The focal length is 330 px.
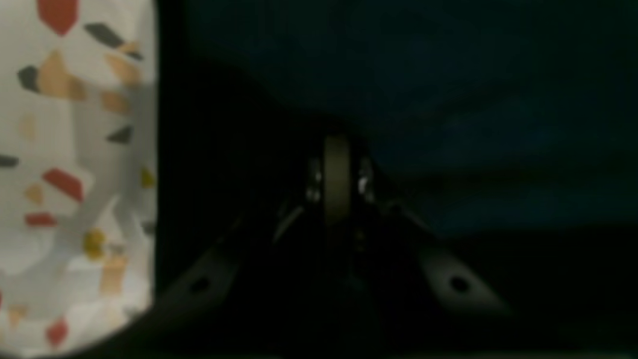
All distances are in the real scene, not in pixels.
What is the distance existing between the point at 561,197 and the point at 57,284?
0.209 m

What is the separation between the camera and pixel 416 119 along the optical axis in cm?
12.0

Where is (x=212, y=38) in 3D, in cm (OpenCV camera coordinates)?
(-3.5, -4.7, 11.0)

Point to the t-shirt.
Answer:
[453, 78]

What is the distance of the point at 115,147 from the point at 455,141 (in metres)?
0.126

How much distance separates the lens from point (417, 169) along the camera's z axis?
0.126 metres

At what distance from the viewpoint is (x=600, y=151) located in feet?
0.409

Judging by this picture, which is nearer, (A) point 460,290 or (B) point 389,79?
(A) point 460,290

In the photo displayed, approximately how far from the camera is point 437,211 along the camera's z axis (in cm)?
12.8

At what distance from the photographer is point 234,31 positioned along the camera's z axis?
0.109 meters

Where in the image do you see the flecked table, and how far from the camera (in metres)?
(31, 138), 0.119 metres

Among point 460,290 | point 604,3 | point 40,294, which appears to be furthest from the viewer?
point 40,294

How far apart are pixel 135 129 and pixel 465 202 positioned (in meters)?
0.127

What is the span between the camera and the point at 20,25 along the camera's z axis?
107 mm

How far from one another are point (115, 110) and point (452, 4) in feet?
0.397

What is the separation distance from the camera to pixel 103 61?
111 mm

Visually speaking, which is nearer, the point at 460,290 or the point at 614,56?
the point at 460,290

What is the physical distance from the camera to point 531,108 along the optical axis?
0.120 meters

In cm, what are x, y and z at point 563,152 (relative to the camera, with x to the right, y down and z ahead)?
(9.8, -1.1, 12.5)
